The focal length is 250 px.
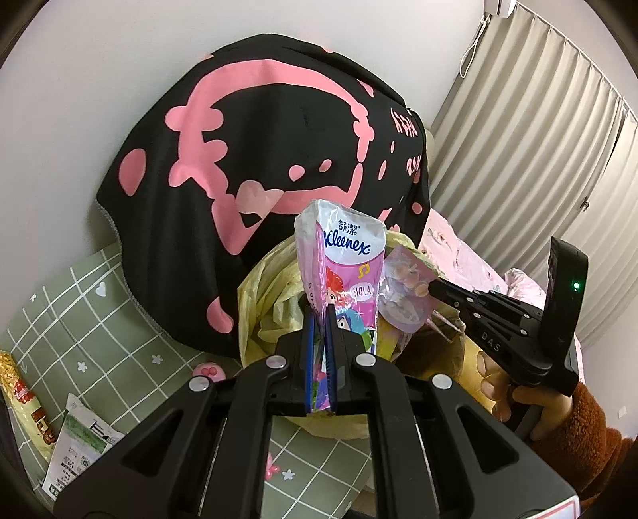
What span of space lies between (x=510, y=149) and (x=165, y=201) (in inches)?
81.08

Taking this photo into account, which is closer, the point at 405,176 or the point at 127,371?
the point at 127,371

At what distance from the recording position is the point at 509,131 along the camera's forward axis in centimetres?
120.7

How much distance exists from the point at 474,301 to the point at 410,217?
2.730 feet

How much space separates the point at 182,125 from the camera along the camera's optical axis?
17.0cm

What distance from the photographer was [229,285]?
24.6 cm

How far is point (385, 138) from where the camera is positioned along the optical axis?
1.371 ft

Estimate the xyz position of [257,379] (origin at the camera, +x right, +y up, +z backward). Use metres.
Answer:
(-0.019, -0.039, -0.069)

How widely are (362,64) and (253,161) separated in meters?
0.390

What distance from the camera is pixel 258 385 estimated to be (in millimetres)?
66

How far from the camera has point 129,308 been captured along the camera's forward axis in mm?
194

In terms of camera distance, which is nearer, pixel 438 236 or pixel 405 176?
pixel 405 176

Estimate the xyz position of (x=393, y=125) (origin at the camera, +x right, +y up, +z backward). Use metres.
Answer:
(0.173, 0.292, -0.474)

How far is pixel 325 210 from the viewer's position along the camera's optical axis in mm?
133

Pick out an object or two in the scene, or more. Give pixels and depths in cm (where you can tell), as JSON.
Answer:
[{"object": "pink tissue packet", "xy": [345, 264], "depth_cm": 13.8}, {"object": "gold-and-red wrapper", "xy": [24, 399]}, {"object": "small pink trinket", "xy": [209, 369], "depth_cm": 22.0}, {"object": "white-and-green packet", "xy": [80, 451]}]

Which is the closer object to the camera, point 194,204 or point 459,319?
point 194,204

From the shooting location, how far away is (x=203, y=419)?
2.01 inches

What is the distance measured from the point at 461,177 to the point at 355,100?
1710mm
